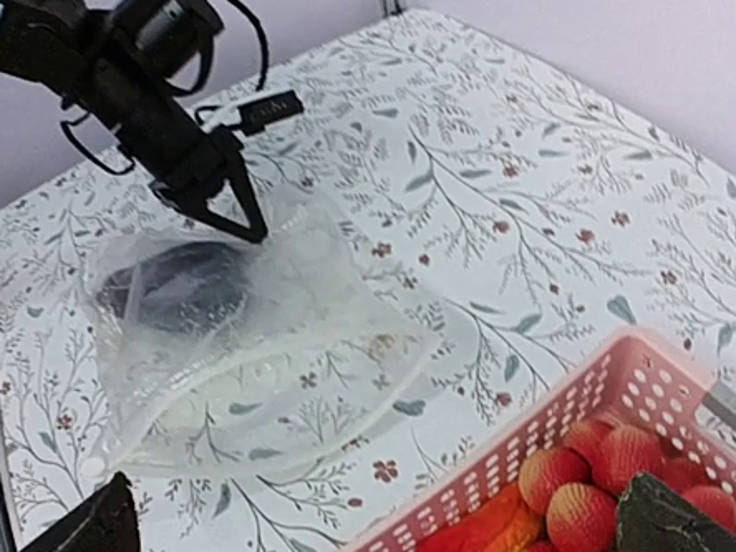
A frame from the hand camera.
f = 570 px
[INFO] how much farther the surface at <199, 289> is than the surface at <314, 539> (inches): 5.7
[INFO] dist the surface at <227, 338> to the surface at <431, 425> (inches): 7.1
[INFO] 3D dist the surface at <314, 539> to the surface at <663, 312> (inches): 11.8
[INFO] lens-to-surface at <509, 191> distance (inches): 20.0
